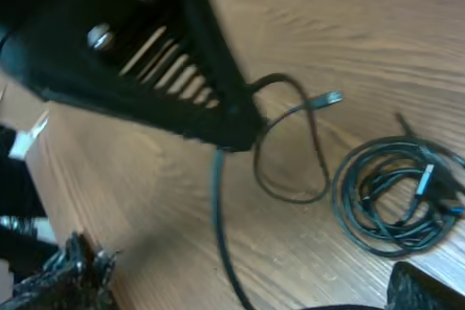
the coil breadth (centimeters): 12.3
depth to the coil (centimeters): 32.1
